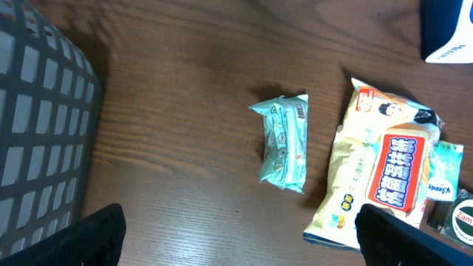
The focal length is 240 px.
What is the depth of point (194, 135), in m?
0.316
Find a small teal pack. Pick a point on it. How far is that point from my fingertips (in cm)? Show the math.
Where the fingertips would meet: at (236, 218), depth ~ 9.5 cm
Small teal pack: at (283, 111), depth ~ 28.1 cm
Forward = object depth - fingertip depth = 28.1 - 9.5 = 18.6 cm
Right of the fingertips ~ 5.3 cm
Down from the fingertips ~ -6.0 cm
Distance = sqrt(forward**2 + right**2 + down**2) = sqrt(18.6**2 + 5.3**2 + (-6.0)**2) = 20.2 cm
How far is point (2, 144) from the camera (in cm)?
15.4
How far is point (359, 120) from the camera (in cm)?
29.3
